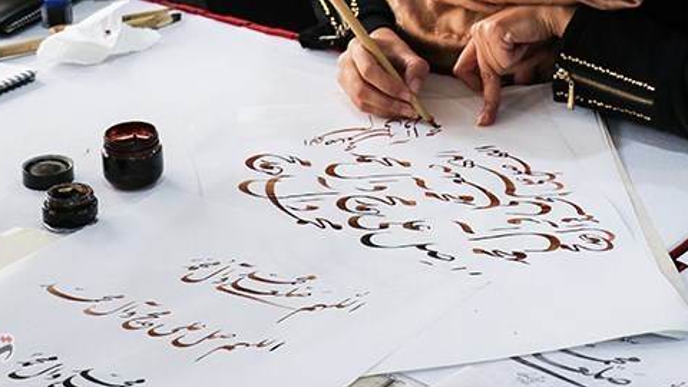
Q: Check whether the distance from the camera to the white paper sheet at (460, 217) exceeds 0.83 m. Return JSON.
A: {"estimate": true}
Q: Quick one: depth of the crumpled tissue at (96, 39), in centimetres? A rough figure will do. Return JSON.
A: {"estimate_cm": 215}
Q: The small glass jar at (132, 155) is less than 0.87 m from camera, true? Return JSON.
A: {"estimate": false}
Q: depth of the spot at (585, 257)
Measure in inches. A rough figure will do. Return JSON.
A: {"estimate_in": 71}
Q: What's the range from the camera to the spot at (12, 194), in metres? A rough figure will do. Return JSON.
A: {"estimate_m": 1.87}
